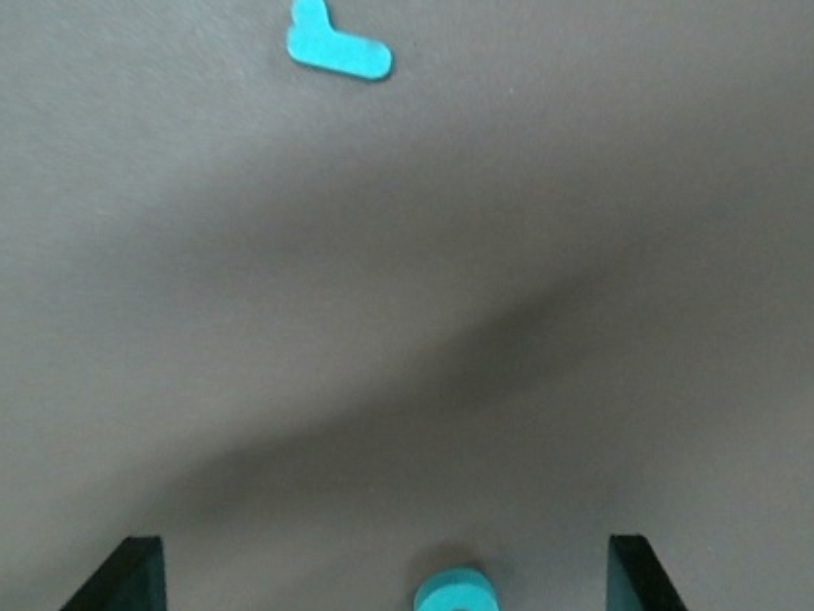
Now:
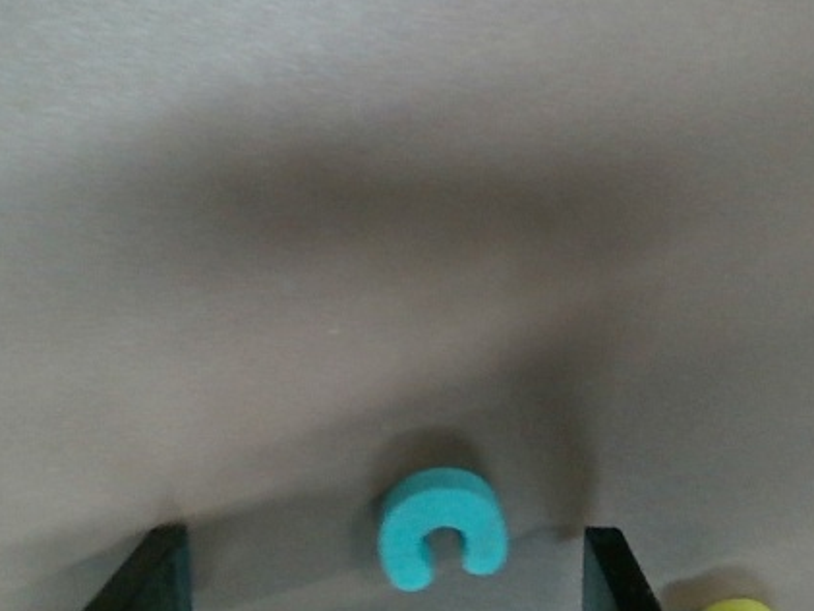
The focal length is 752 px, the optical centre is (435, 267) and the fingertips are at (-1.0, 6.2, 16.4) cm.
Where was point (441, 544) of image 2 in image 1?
out of view
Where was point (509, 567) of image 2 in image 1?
out of view
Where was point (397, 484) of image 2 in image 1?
[424, 582]
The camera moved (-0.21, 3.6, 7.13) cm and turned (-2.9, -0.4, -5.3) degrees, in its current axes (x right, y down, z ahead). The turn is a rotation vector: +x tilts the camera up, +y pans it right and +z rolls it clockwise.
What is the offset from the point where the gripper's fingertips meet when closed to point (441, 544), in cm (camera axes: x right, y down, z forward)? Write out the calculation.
In image 1: out of view, so can't triangulate
Estimated depth ≈ 14.9 cm
Right of the camera = (x - centre x) × depth / focal length = (441 - 435) × 14.9 / 752 = 0.1 cm
Down from the camera = (y - centre y) × depth / focal length = (544 - 267) × 14.9 / 752 = 5.5 cm
Offset = (right, down, depth) - fingertips = (0.1, 5.5, 14.9) - (-1.0, 6.2, 16.4) = (1.1, -0.7, -1.5) cm
Between the fingers? yes
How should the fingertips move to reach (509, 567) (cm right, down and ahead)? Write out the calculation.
In image 1: out of view, so can't triangulate
Estimated depth ≈ 15.2 cm
Right of the camera = (x - centre x) × depth / focal length = (509 - 435) × 15.2 / 752 = 1.5 cm
Down from the camera = (y - centre y) × depth / focal length = (567 - 267) × 15.2 / 752 = 6.1 cm
Offset = (right, down, depth) - fingertips = (1.5, 6.1, 15.2) - (-1.0, 6.2, 16.4) = (2.5, -0.1, -1.2) cm
Between the fingers? maybe
